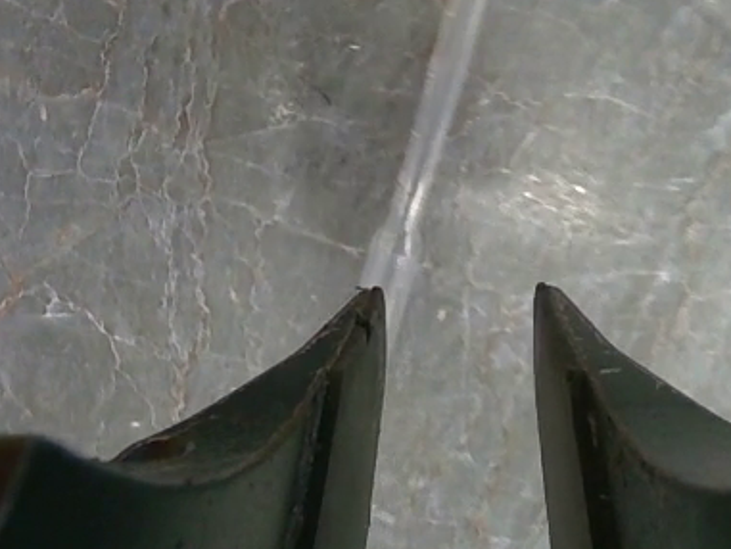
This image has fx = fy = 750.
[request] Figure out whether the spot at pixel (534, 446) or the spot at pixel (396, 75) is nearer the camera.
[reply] The spot at pixel (396, 75)
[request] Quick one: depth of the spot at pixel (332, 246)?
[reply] 18.3cm
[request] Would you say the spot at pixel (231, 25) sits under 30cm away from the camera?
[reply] Yes
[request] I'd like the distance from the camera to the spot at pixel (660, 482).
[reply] 5.2cm
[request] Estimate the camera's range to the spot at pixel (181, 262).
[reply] 18.6cm
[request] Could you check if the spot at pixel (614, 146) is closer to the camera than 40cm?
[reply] Yes
